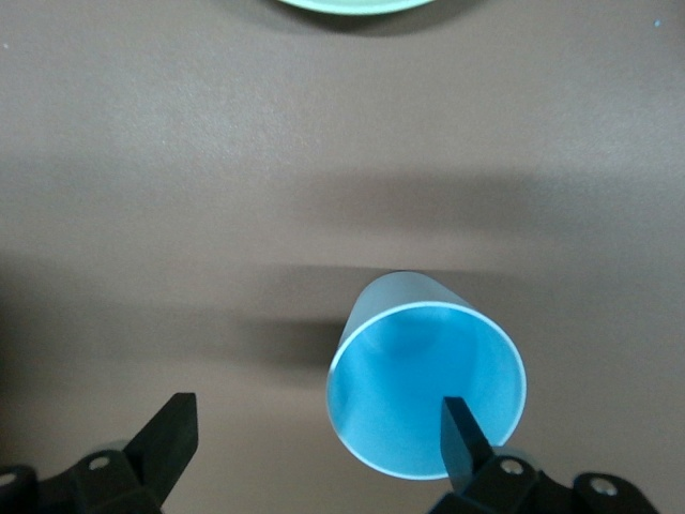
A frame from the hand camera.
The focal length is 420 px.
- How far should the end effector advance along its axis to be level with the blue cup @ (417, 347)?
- 0.078 m
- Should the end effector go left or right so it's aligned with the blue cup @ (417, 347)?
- right
